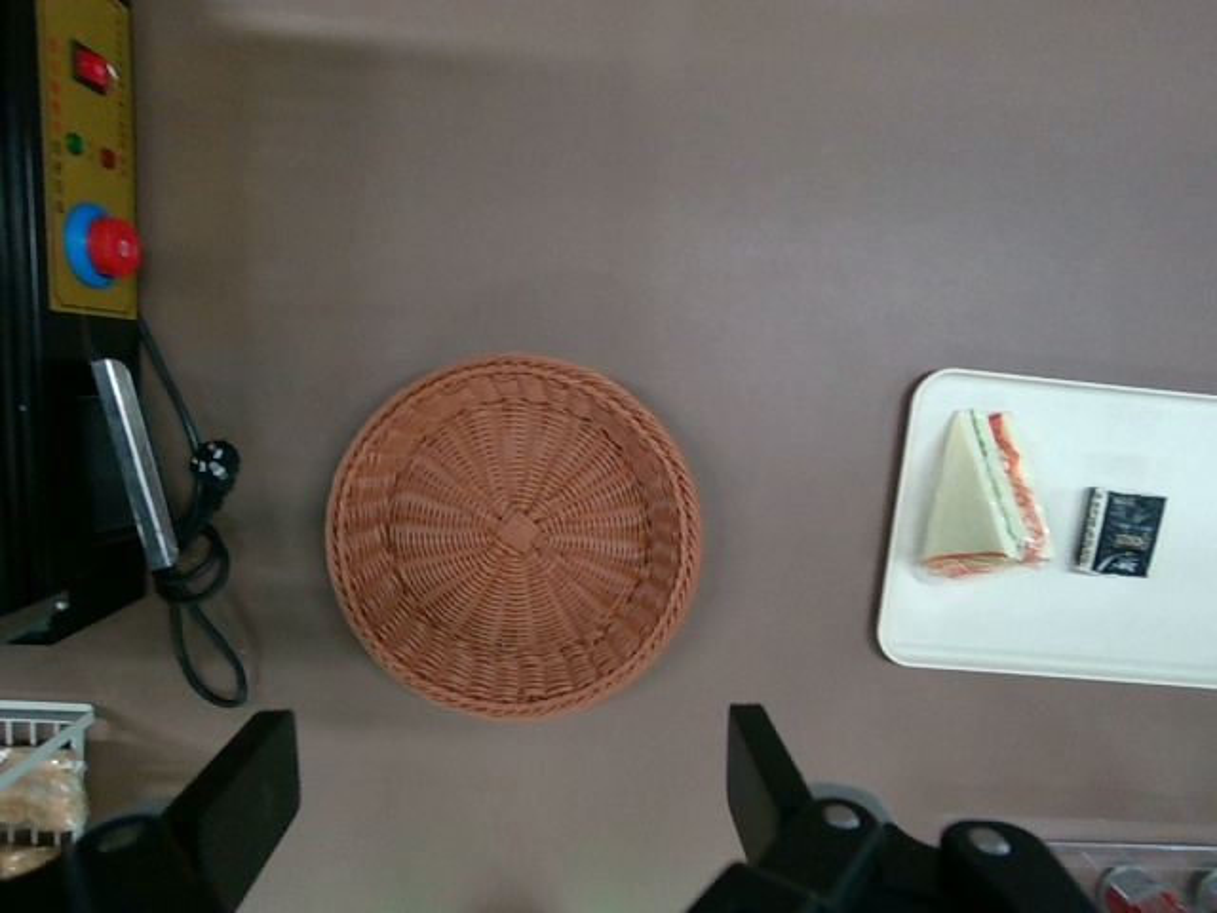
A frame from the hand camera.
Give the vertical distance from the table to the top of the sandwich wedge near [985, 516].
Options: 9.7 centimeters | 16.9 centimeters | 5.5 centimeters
9.7 centimeters
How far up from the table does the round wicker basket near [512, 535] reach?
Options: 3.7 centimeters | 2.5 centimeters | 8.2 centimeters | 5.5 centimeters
5.5 centimeters
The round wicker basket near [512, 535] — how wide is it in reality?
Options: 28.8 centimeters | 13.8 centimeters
28.8 centimeters
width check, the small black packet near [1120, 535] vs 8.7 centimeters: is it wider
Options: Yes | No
No
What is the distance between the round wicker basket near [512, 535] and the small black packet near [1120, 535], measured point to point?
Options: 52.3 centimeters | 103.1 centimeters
52.3 centimeters
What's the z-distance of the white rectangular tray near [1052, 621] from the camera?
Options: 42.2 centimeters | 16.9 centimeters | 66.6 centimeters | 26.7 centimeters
66.6 centimeters
